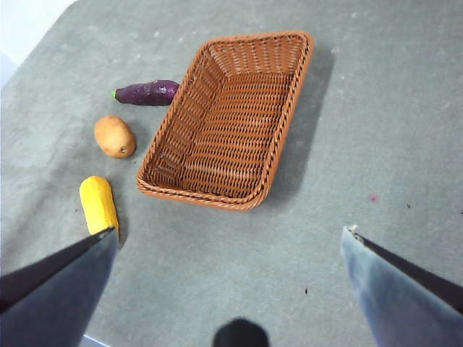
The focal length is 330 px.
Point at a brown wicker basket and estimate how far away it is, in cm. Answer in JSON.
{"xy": [229, 118], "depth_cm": 51.2}
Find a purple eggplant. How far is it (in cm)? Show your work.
Pixel: (146, 91)
Opposite edges: (147, 82), (147, 105)
Apparent size = 105 - 82 = 23 px
Real size ≈ 4.1 cm
Distance from the camera = focal length * real size / apparent size = 330 * 4.1 / 23 = 58.8 cm
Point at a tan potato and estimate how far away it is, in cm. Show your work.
Pixel: (114, 136)
Opposite edges: (101, 118), (127, 157)
Apparent size = sqrt((127 - 101)^2 + (157 - 118)^2) = 47 px
Real size ≈ 7.9 cm
Distance from the camera = focal length * real size / apparent size = 330 * 7.9 / 47 = 55.5 cm
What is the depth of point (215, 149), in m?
0.489
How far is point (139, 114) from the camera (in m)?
0.607
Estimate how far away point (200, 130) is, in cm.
51.9
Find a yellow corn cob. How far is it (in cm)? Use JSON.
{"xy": [98, 204], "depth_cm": 48.2}
